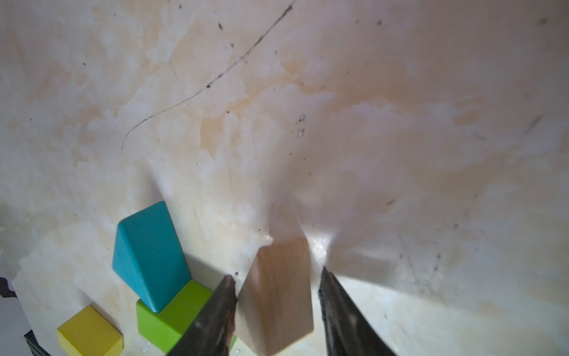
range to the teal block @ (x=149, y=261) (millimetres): 124
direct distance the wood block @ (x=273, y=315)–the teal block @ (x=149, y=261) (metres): 0.088
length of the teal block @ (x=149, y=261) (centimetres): 6.0
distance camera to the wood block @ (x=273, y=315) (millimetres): 83
